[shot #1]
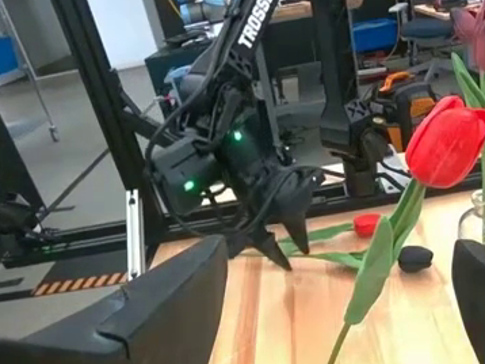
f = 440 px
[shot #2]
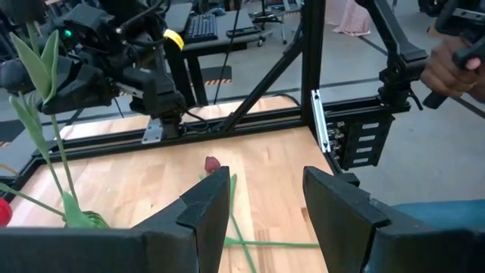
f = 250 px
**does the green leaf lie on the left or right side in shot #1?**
right

